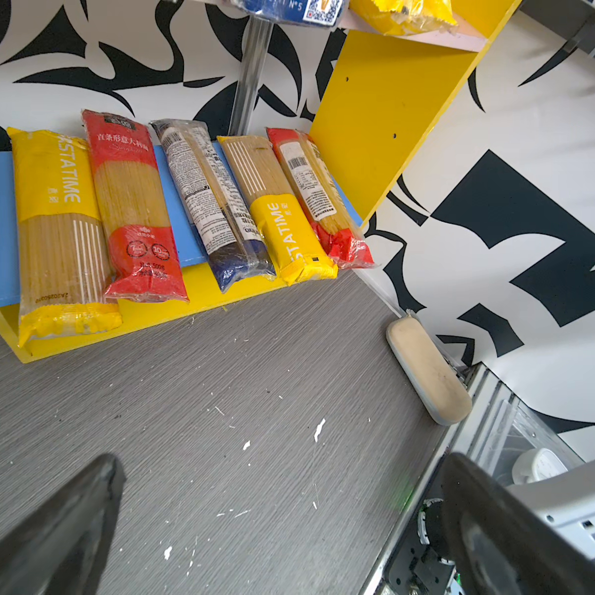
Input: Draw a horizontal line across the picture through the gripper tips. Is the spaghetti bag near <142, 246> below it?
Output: no
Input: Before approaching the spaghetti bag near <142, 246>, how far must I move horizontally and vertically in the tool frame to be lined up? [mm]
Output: left by 136 mm / down by 32 mm
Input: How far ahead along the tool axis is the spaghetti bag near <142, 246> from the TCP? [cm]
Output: approximately 26.0 cm
